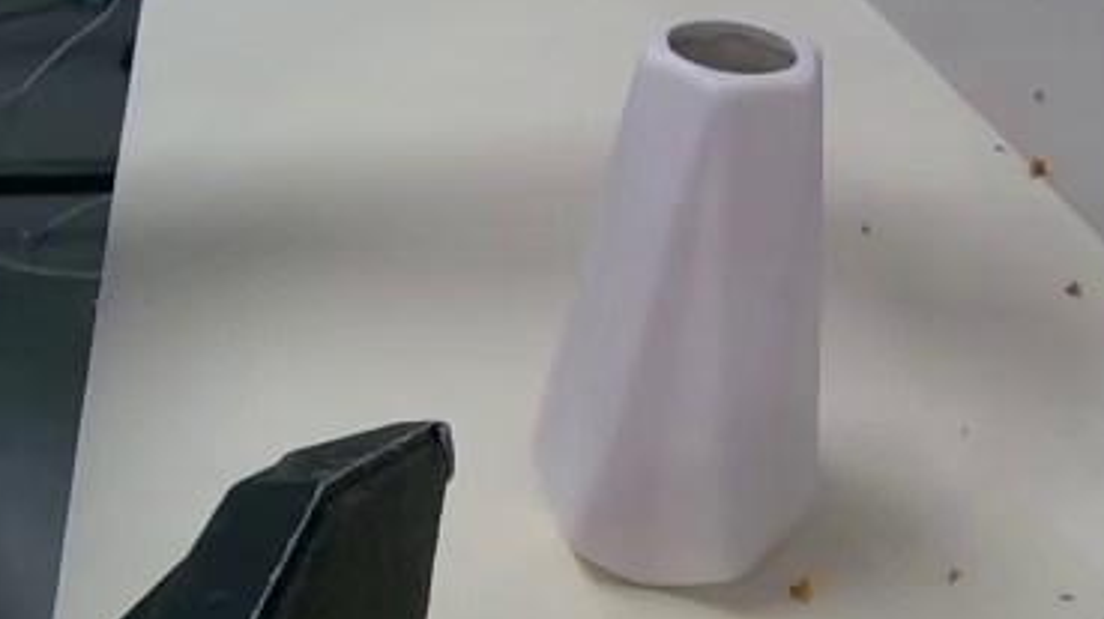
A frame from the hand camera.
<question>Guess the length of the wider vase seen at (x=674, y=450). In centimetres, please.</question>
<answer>14.6 cm or so.</answer>
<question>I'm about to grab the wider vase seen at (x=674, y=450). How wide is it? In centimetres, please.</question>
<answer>Probably around 6.3 cm.</answer>
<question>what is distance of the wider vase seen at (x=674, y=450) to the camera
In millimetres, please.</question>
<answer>The depth is 296 mm.</answer>
